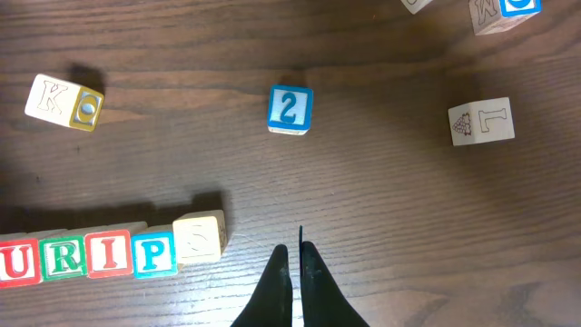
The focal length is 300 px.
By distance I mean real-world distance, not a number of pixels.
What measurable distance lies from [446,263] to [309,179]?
0.433ft

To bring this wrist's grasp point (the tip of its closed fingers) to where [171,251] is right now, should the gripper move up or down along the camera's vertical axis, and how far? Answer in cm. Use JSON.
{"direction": "down", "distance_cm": 2.5}

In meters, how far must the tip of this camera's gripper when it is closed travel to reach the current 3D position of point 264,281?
0.026

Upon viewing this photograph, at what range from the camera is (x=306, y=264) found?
0.078m

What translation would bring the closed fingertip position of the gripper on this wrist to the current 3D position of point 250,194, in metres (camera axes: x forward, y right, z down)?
(0.138, -0.029, -0.009)

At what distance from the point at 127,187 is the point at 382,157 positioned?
0.203 meters

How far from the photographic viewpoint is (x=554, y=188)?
24.4cm

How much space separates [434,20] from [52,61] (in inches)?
12.11

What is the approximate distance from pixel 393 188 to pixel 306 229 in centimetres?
7.8

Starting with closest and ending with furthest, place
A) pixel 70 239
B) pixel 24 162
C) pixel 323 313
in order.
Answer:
1. pixel 323 313
2. pixel 70 239
3. pixel 24 162

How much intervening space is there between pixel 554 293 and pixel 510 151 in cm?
12.3

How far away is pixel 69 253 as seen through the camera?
0.196m

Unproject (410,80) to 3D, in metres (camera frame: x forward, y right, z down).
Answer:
(0.240, 0.101, -0.067)

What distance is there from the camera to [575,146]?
24.5cm

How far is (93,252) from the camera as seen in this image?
19.6 cm

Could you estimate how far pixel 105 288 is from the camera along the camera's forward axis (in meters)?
0.227

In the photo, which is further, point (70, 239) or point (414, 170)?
point (414, 170)

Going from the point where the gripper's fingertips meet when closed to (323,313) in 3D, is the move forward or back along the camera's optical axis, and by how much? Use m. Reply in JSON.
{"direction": "back", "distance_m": 0.037}

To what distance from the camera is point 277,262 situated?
80mm

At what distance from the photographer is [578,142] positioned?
245 millimetres

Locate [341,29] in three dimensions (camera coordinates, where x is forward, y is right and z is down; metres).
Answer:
(0.238, 0.044, -0.107)

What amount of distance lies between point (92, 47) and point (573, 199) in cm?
41.1

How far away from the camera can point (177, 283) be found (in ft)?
0.752

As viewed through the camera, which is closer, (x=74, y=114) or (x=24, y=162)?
(x=74, y=114)

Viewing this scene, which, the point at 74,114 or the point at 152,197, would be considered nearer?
the point at 74,114

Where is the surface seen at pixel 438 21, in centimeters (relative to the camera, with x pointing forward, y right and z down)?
(24.1, 12.5, -11.6)

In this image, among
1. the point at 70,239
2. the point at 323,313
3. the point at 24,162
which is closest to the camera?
the point at 323,313
